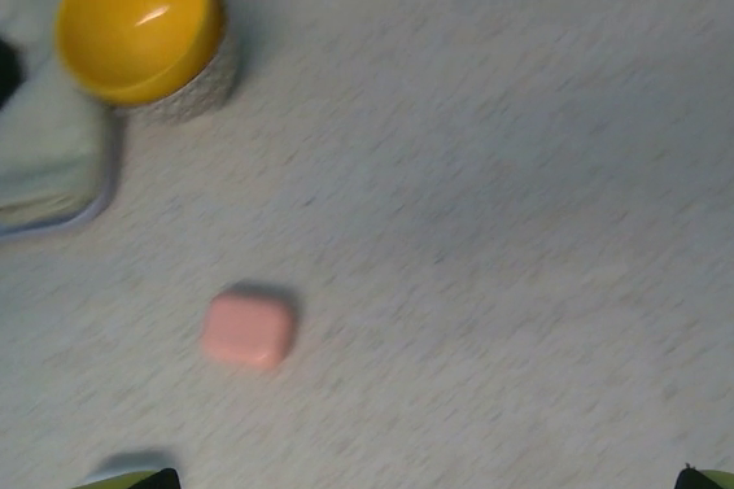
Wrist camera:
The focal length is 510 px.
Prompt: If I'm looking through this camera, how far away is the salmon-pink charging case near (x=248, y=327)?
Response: 312 mm

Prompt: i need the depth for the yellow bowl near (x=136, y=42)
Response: 360 mm

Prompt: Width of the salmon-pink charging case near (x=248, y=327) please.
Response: 57 mm

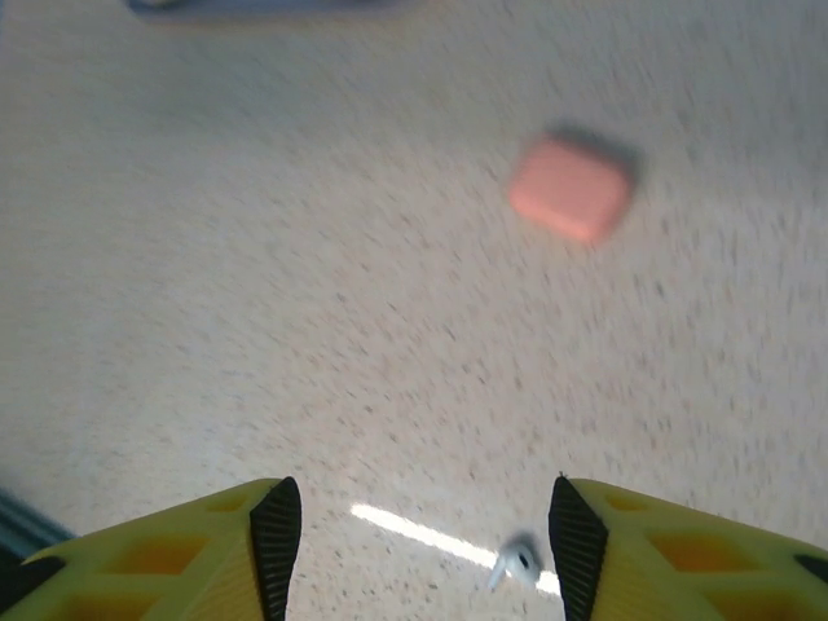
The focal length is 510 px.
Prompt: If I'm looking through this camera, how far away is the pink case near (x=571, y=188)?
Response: 252 mm

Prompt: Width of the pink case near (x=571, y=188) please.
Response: 57 mm

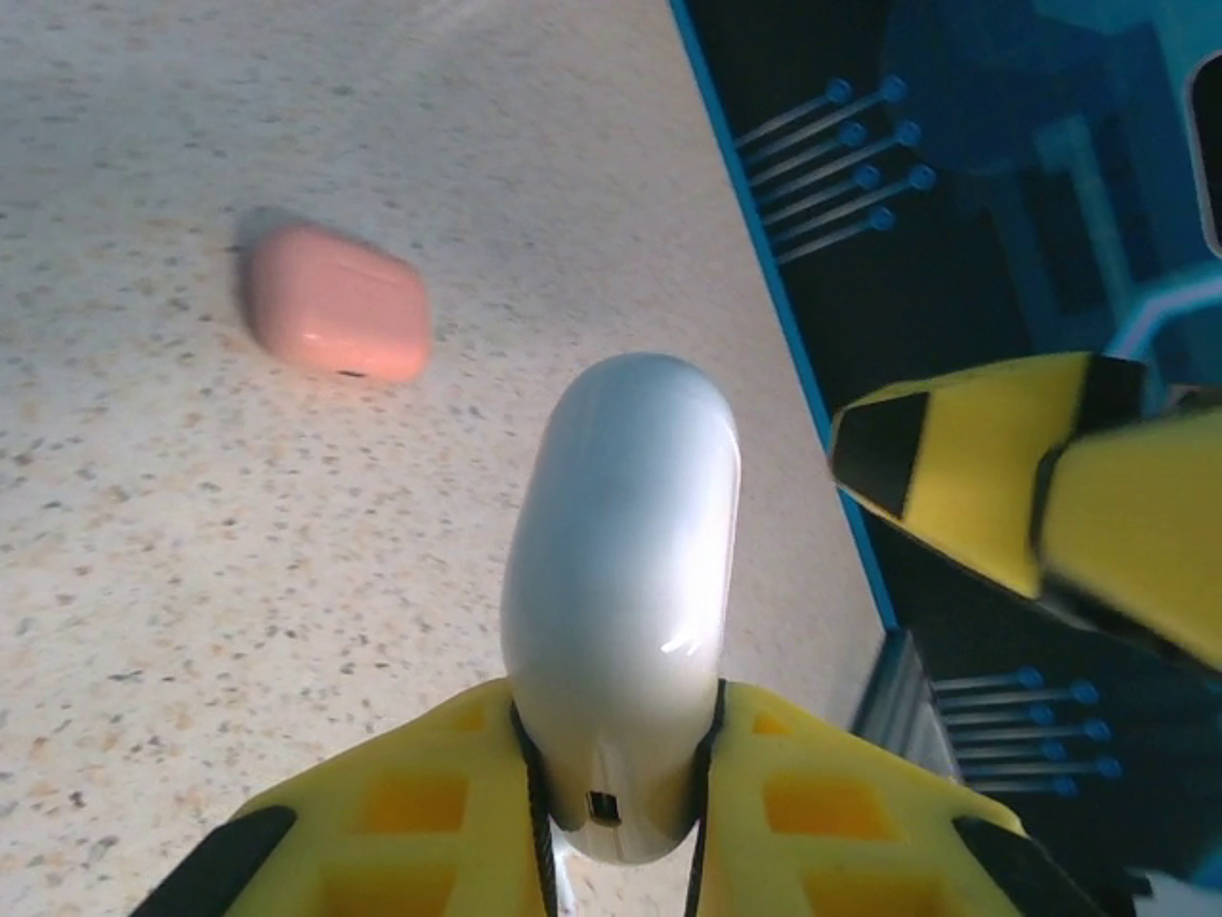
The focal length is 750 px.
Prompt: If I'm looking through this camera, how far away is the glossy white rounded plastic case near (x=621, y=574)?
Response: 63 mm

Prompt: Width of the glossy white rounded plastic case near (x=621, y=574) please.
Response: 20 mm

